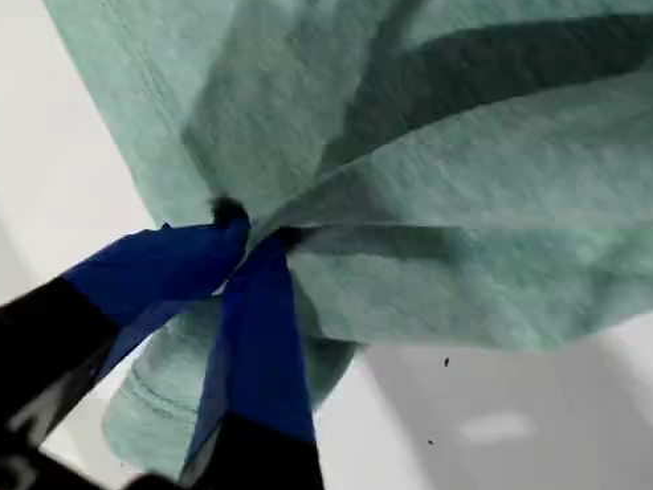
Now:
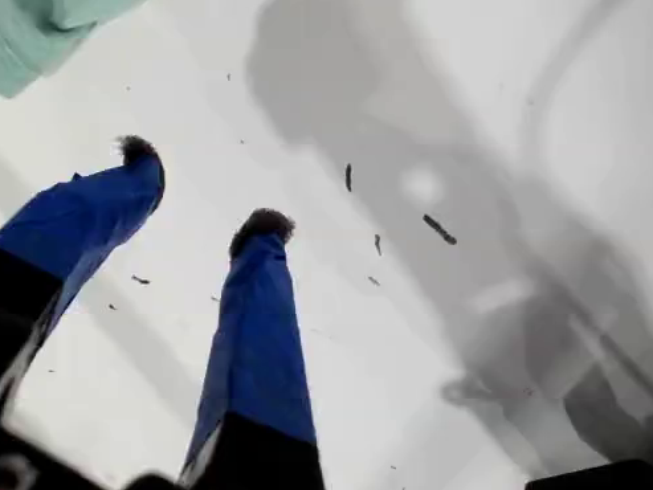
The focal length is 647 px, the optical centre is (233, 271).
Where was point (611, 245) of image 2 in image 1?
out of view
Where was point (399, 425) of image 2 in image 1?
out of view
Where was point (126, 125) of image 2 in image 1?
hidden
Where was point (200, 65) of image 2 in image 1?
[389, 387]
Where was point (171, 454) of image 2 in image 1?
out of view
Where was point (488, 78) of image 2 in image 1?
out of view
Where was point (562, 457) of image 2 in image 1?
out of view
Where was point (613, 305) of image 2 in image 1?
out of view
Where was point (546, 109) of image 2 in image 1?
out of view
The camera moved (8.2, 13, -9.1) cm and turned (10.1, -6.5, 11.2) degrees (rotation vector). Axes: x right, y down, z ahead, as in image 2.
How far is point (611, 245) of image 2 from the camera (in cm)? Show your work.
In image 1: out of view, so can't triangulate
Depth by eye ≈ 20.7 cm
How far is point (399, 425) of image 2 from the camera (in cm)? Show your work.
In image 1: out of view, so can't triangulate
Depth by eye ≈ 28.0 cm
